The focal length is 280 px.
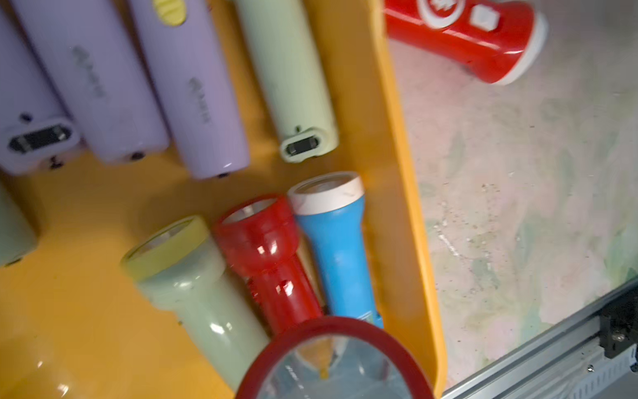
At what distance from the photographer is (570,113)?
0.263 m

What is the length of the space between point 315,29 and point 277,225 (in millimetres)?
110

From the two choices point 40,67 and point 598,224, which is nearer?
point 40,67

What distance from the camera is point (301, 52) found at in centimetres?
15.6

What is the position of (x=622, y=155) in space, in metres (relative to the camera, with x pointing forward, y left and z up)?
(0.290, -0.335, 0.046)

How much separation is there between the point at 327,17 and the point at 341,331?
0.497ft

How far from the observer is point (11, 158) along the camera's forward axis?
127mm

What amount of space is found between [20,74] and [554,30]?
36.5 centimetres

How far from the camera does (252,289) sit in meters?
0.167

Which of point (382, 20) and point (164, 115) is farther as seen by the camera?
point (164, 115)

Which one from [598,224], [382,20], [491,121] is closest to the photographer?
[382,20]

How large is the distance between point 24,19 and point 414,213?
0.191m

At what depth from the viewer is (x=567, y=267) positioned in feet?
0.950

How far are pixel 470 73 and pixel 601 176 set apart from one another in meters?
0.204

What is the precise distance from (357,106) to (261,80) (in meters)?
0.057

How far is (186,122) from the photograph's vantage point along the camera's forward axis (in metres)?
0.144

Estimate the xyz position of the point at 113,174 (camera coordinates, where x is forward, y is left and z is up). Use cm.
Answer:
(17.0, 11.9, 1.3)

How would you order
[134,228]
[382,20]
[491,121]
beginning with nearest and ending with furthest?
[382,20], [134,228], [491,121]

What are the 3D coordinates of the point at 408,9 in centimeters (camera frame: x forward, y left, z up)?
(17.9, -5.6, 11.0)

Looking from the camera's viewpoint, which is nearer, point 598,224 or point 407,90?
point 407,90

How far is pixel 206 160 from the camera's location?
14.7cm

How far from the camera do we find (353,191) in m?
0.162

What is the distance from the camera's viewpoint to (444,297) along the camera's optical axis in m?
0.249
